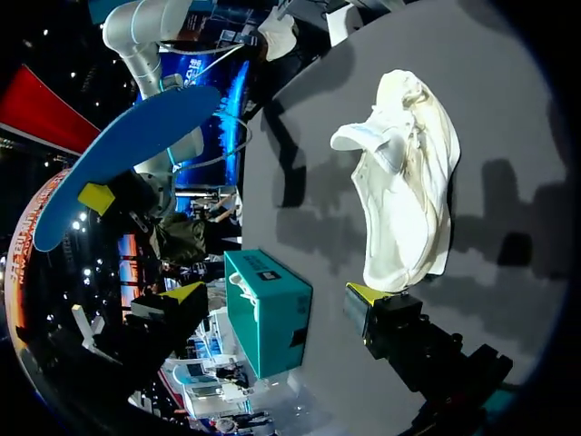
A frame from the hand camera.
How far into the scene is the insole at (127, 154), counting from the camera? ~12.6 cm.
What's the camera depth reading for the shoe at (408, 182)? ~13.8 cm.
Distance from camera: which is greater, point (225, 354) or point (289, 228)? Point (225, 354).
